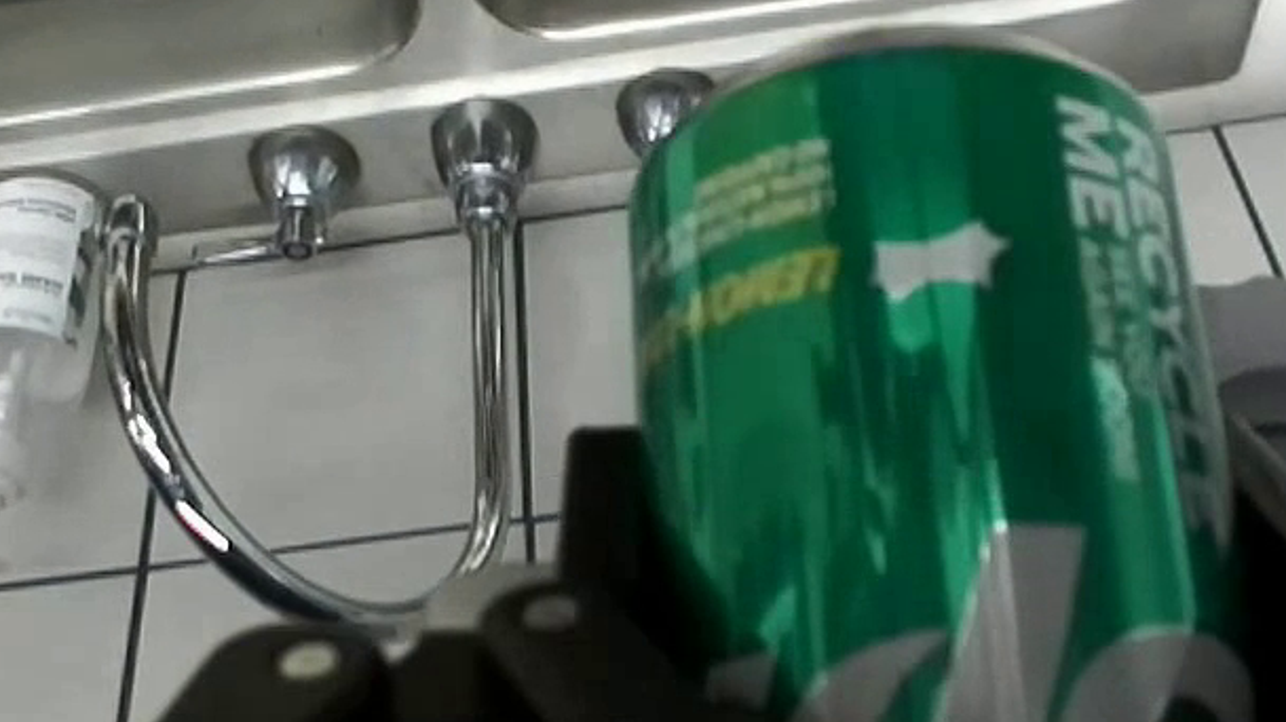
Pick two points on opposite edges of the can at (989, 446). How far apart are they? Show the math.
True size ~ 5.2 cm
Endpoints: (652, 475), (1224, 426)
Apparent size = sqrt((1224 - 652)**2 + (475 - 426)**2) = 574 px
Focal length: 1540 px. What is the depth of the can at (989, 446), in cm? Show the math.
Distance = focal length * true size / apparent size = 1540 * 5.2 / 574 = 14.0 cm
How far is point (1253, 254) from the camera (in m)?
0.83
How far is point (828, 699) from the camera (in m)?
0.13
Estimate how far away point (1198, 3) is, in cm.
80.5
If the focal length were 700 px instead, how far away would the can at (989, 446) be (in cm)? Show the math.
Distance = focal length * true size / apparent size = 700 * 5.2 / 574 = 6.3 cm
